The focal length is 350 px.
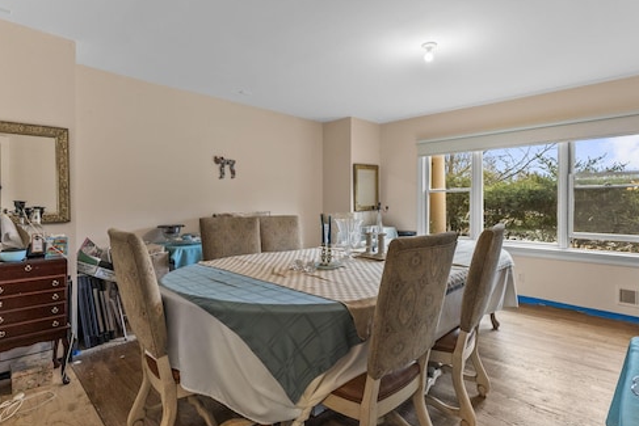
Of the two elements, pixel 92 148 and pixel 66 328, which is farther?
pixel 92 148

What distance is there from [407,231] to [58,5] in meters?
4.50

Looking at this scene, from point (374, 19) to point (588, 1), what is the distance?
1.32 metres

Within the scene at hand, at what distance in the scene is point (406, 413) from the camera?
6.86ft

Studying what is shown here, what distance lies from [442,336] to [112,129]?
11.3ft

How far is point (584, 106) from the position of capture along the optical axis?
3.64m

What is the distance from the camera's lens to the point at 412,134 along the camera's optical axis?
204 inches

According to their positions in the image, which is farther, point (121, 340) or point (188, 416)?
point (121, 340)

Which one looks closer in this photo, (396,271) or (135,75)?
(396,271)

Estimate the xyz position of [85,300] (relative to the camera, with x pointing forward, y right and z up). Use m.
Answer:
(3.08, -1.94, -0.72)

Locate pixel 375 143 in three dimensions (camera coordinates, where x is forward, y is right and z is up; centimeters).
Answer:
(557, 92, 112)

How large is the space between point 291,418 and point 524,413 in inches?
57.9

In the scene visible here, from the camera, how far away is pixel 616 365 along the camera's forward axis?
2590 mm

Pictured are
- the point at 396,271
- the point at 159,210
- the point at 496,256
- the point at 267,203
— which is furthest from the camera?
the point at 267,203

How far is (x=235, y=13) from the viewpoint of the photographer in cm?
233

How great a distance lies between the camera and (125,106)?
11.7 feet

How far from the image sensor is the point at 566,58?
9.52 feet

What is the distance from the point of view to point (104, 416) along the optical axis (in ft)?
7.07

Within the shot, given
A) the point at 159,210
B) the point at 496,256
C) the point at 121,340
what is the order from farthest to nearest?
the point at 159,210, the point at 121,340, the point at 496,256

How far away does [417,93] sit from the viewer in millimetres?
4022

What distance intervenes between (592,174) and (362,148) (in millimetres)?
2891

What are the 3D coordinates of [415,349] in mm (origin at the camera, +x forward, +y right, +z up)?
(1543, 421, -590)

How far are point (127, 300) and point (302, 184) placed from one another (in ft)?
12.4
